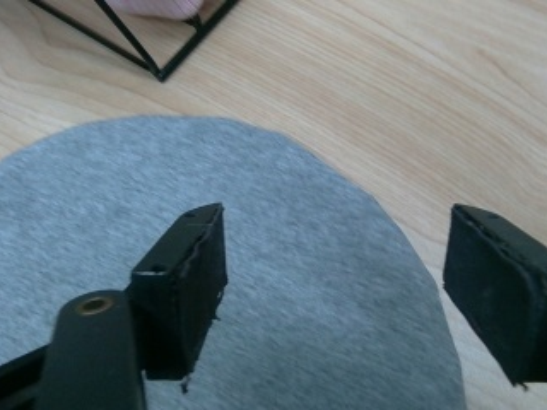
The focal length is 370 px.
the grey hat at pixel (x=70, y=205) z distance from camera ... 16.1 cm
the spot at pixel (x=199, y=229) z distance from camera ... 8.7 cm
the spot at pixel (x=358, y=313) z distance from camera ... 13.3 cm
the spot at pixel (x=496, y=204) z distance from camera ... 14.7 cm
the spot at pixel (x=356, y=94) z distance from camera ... 17.1 cm
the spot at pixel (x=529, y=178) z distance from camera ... 14.9 cm
